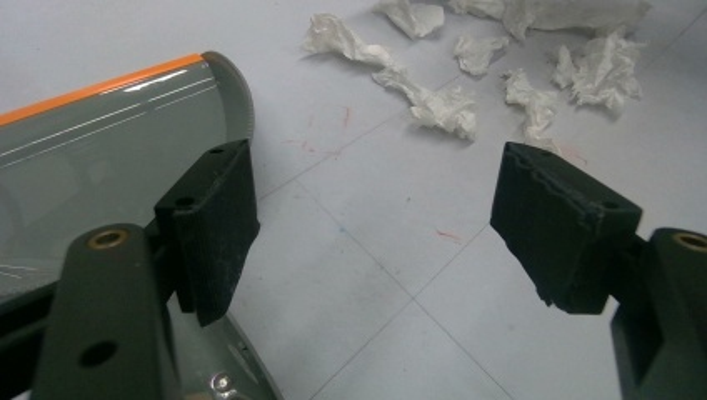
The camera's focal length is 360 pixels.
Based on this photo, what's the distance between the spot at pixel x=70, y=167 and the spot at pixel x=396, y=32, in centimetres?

about 24.7 centimetres

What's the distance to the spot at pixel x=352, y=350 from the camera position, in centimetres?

about 15.9 centimetres

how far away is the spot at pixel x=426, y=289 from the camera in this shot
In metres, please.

about 0.179 metres

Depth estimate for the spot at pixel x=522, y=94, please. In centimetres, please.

about 26.3 centimetres

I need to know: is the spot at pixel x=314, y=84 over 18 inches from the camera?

nope

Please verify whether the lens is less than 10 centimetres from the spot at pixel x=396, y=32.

nope

